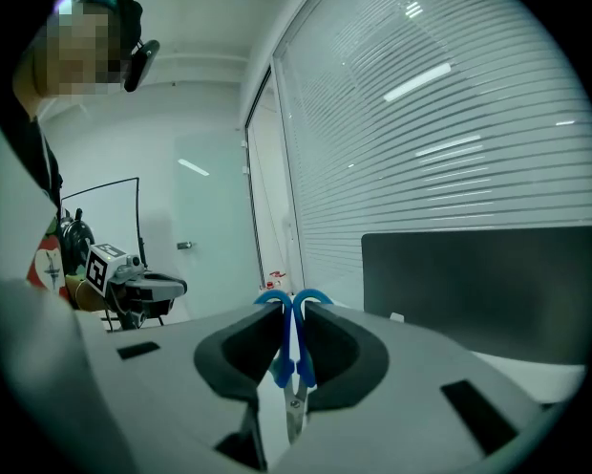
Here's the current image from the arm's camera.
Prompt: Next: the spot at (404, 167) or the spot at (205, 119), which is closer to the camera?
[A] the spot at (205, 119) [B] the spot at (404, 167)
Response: B

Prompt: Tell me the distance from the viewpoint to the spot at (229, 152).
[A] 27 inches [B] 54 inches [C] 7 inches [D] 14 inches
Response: B

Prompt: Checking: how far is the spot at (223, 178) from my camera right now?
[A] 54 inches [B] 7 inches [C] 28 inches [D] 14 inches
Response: A

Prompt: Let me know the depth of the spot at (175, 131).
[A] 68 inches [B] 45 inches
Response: B

